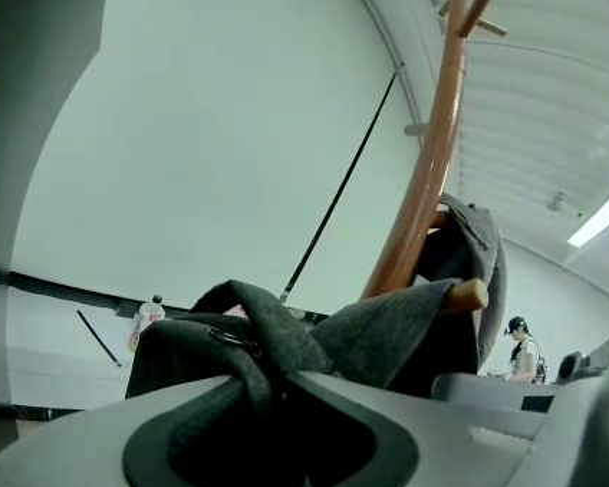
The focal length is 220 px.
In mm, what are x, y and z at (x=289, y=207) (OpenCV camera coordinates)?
(-72, -180, 1083)

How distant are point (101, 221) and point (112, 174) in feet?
0.510

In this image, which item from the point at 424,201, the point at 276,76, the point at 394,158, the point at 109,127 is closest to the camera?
the point at 424,201

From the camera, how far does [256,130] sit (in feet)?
2.697

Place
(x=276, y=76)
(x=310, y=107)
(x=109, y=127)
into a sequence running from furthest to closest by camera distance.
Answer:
(x=310, y=107) → (x=276, y=76) → (x=109, y=127)

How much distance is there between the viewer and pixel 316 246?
1354 mm

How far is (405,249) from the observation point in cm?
18.9

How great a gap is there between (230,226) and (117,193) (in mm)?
450

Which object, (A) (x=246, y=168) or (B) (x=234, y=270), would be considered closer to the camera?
(A) (x=246, y=168)

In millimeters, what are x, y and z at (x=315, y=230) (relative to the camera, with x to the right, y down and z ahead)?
(64, -77, 1293)

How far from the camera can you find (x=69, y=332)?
38.7 centimetres

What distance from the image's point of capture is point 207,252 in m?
0.817

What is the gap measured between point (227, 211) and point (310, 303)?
959 millimetres

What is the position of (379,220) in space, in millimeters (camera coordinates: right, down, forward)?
(657, -204, 1905)

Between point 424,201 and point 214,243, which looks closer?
point 424,201

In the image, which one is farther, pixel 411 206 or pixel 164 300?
pixel 164 300

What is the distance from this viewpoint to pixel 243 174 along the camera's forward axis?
842 mm

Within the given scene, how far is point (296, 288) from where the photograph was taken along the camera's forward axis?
4.399ft

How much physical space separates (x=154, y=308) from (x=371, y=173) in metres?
1.566

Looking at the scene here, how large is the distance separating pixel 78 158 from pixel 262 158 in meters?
0.671

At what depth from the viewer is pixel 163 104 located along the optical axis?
1.785ft

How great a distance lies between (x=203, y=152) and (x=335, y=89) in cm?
82.2

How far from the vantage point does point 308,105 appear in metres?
0.975
